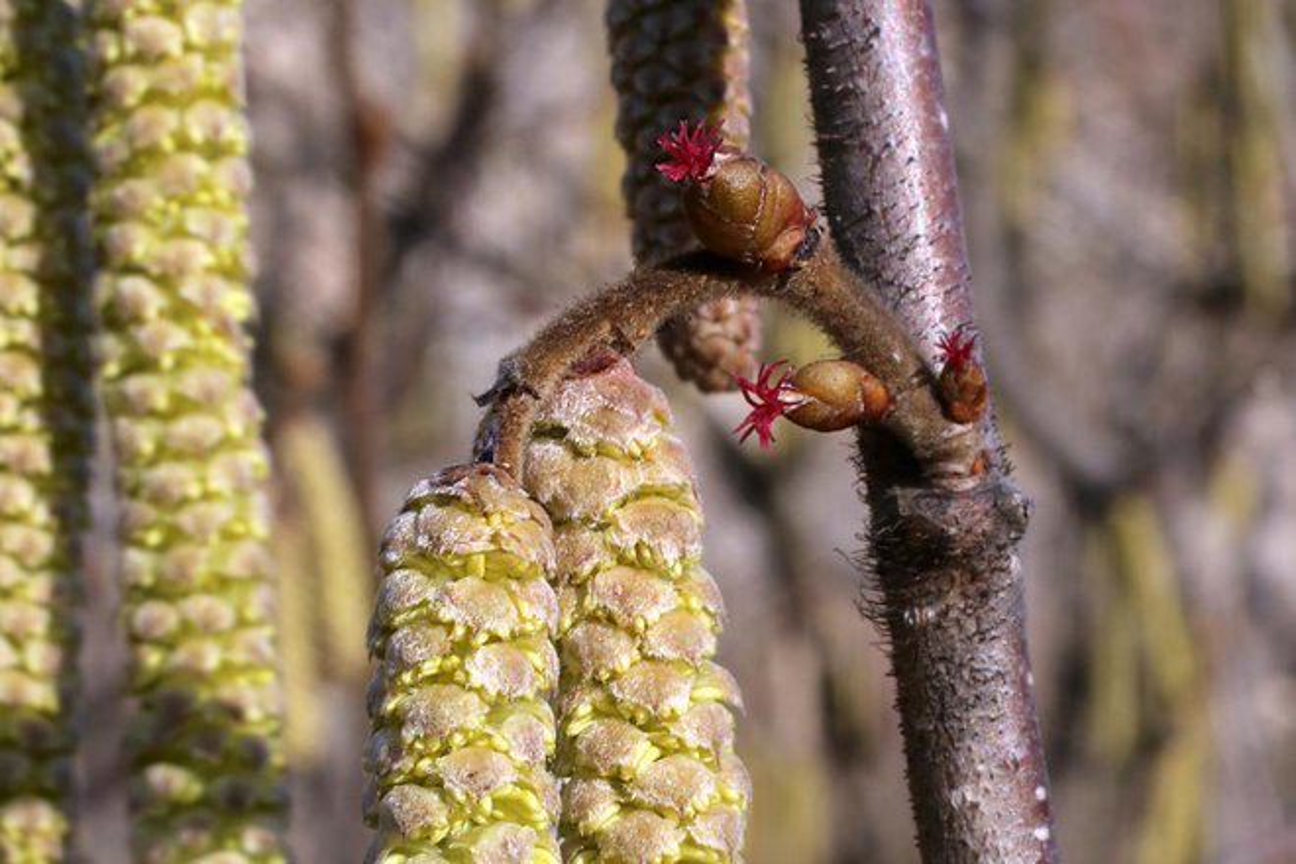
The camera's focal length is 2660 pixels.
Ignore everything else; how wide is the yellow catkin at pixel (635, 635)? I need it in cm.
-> 0.7 cm.
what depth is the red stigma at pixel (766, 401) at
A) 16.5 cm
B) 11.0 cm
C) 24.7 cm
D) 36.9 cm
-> B
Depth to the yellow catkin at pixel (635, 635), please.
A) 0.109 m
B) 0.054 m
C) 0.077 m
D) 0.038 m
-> A
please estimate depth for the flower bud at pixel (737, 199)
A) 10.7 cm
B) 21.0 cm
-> A
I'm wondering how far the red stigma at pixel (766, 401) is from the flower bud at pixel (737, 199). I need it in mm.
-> 9 mm.
